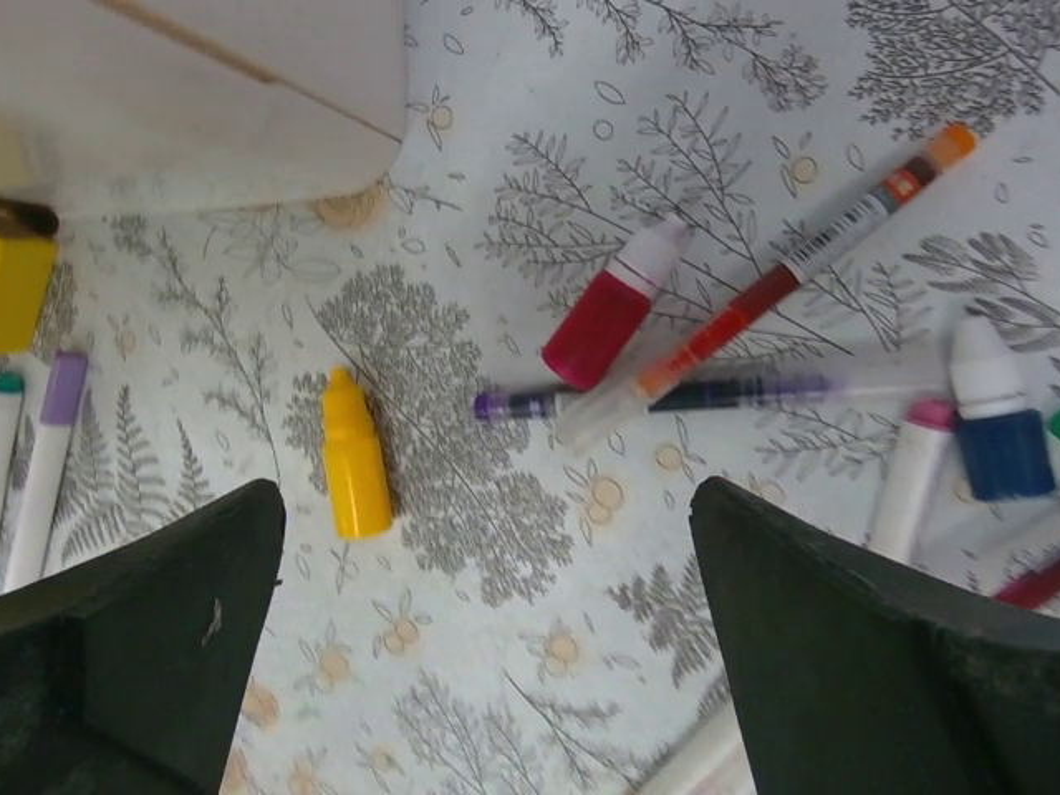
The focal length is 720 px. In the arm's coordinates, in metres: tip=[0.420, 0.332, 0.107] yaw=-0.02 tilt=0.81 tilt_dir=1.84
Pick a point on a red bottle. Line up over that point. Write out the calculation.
Red bottle: at (611, 307)
Where the gripper would land: (571, 430)
Gap right in the picture ~ 0.014 m
Gap up in the picture ~ 0.039 m
Picture right, in the arm's axes = (cos(yaw), sin(yaw)) = (cos(-0.02), sin(-0.02)) = (1.000, -0.020)
Picture up, in the arm's axes = (-sin(yaw), cos(yaw)) = (0.020, 1.000)
Move = gap right * picture right + gap up * picture up = 0.014 * (1.000, -0.020) + 0.039 * (0.020, 1.000) = (0.015, 0.039) m
Goal = tip + move = (0.420, 0.332) + (0.015, 0.039) = (0.435, 0.371) m
Distance to move = sqrt(0.015**2 + 0.039**2) = 0.042 m
Lined up before moving (within 0.02 m)? 0.042 >= 0.02, so no
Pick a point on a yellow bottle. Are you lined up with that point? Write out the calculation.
Yellow bottle: at (355, 454)
Where the gripper would land: (571, 430)
Gap right in the picture ~ -0.075 m
Gap up in the picture ~ -0.010 m
Picture right, in the arm's axes = (cos(yaw), sin(yaw)) = (cos(-0.02), sin(-0.02)) = (1.000, -0.020)
Picture up, in the arm's axes = (-sin(yaw), cos(yaw)) = (0.020, 1.000)
Move = gap right * picture right + gap up * picture up = -0.075 * (1.000, -0.020) + (-0.010) * (0.020, 1.000) = (-0.075, -0.009) m
Goal = tip + move = (0.420, 0.332) + (-0.075, -0.009) = (0.345, 0.323) m
Distance to move = sqrt((-0.075)**2 + (-0.009)**2) = 0.076 m
Lined up (within 0.02 m)? 0.076 >= 0.02, so no
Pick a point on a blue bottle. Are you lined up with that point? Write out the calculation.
Blue bottle: at (997, 429)
Where the gripper would land: (571, 430)
Gap right in the picture ~ 0.119 m
Gap up in the picture ~ 0.005 m
Picture right, in the arm's axes = (cos(yaw), sin(yaw)) = (cos(-0.02), sin(-0.02)) = (1.000, -0.020)
Picture up, in the arm's axes = (-sin(yaw), cos(yaw)) = (0.020, 1.000)
Move = gap right * picture right + gap up * picture up = 0.119 * (1.000, -0.020) + 0.005 * (0.020, 1.000) = (0.119, 0.003) m
Goal = tip + move = (0.420, 0.332) + (0.119, 0.003) = (0.539, 0.335) m
Distance to move = sqrt(0.119**2 + 0.003**2) = 0.119 m
Lined up (within 0.02 m)? 0.119 >= 0.02, so no
